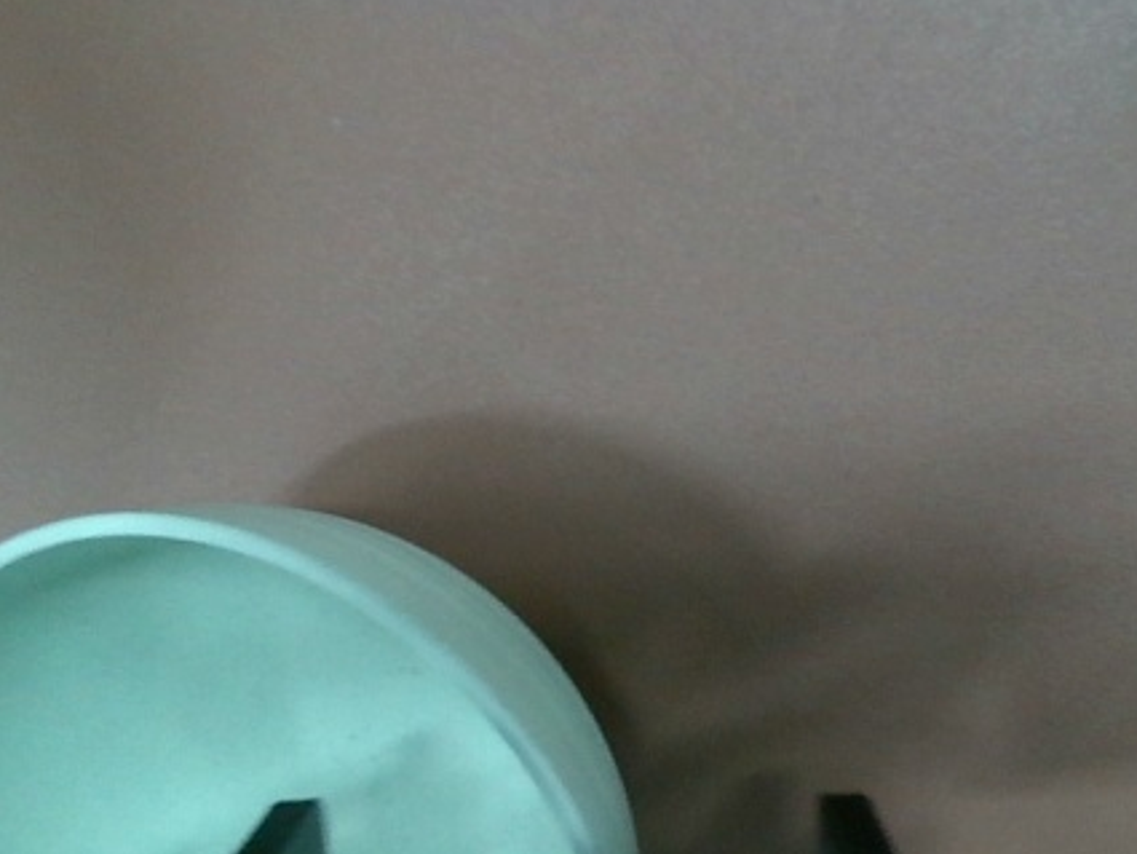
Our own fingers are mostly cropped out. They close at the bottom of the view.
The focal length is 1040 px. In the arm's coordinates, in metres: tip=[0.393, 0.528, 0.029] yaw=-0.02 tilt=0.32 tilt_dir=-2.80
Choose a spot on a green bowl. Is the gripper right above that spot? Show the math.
Green bowl: pixel (185, 769)
Spot straight below the gripper: (636, 726)
Offset right in the image ≈ -0.076 m
Offset up in the image ≈ -0.004 m
Image right, in the arm's axes = (cos(yaw), sin(yaw)) = (cos(-0.02), sin(-0.02)) = (1.000, -0.020)
Image up, in the arm's axes = (-sin(yaw), cos(yaw)) = (0.020, 1.000)
Move = offset right · image right + offset up · image up = -0.076 · (1.000, -0.020) + (-0.004) · (0.020, 1.000) = (-0.076, -0.002) m
New position = tip + move = (0.393, 0.528) + (-0.076, -0.002) = (0.317, 0.526) m
Length of the move = √((-0.076)² + (-0.002)²) = 0.076 m
Lined up (within 0.02 m)? 0.076 ≥ 0.02, so no
